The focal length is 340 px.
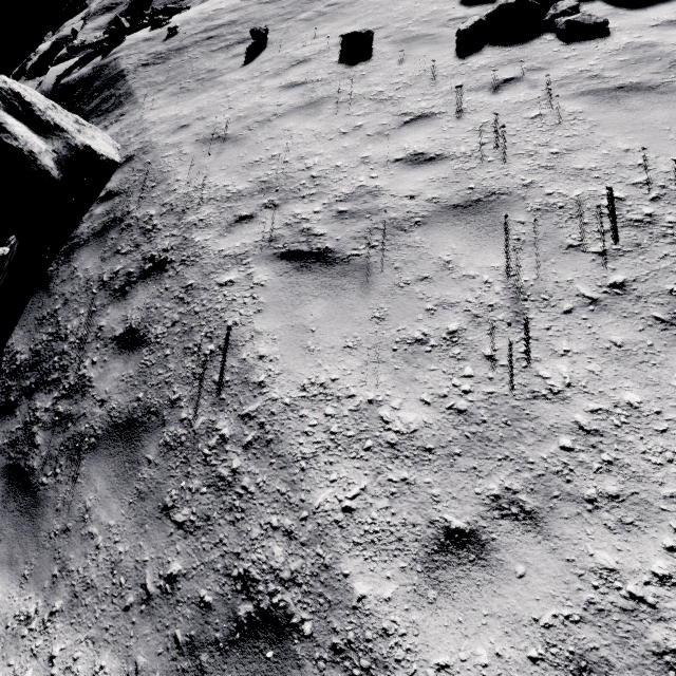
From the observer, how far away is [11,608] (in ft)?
9.98

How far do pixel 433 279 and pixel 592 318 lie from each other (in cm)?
126

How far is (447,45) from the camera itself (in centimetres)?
590

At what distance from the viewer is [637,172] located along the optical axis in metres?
3.31

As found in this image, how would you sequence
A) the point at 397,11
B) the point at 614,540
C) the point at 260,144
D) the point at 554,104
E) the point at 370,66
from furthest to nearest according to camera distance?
1. the point at 397,11
2. the point at 370,66
3. the point at 260,144
4. the point at 554,104
5. the point at 614,540

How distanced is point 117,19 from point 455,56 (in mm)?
16654

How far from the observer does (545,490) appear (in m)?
2.09

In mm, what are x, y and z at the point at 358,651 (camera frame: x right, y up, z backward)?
(116, -1766, -1906)

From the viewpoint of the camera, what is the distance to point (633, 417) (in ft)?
7.25

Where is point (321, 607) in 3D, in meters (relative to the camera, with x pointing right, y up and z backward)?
(-0.10, -1.65, -2.07)

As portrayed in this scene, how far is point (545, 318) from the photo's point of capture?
2711 mm

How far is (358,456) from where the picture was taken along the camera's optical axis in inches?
95.5

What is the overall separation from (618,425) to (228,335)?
125 inches

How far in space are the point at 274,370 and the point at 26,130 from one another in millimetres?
7019

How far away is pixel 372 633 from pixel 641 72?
6.48 m

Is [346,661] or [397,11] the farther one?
[397,11]

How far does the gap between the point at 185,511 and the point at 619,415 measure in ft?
10.7

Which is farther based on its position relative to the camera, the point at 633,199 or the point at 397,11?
the point at 397,11

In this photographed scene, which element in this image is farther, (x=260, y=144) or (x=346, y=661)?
(x=260, y=144)

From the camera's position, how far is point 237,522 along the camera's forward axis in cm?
252

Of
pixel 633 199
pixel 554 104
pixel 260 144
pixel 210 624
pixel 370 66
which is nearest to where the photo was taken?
pixel 210 624

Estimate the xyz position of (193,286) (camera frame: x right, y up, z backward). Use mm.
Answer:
(-1677, 596, -3932)

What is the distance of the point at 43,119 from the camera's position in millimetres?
6242
